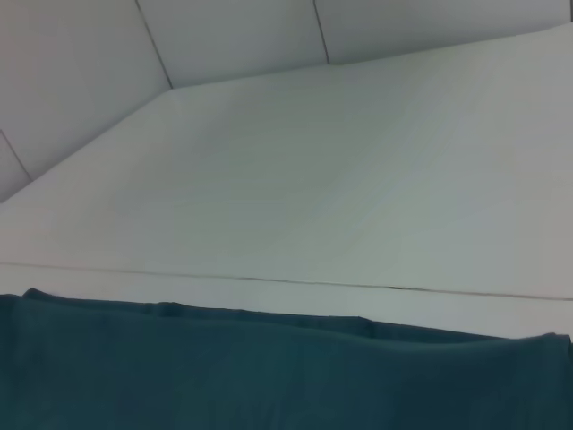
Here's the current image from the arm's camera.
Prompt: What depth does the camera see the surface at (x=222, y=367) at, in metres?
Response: approximately 0.396 metres

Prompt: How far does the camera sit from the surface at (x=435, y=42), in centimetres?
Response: approximately 87.4 centimetres

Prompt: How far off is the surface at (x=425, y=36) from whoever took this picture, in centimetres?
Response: approximately 87.6 centimetres

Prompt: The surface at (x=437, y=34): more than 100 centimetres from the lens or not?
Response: no

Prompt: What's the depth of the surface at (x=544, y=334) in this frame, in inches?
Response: approximately 13.0 inches

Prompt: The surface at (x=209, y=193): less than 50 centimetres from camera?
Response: no

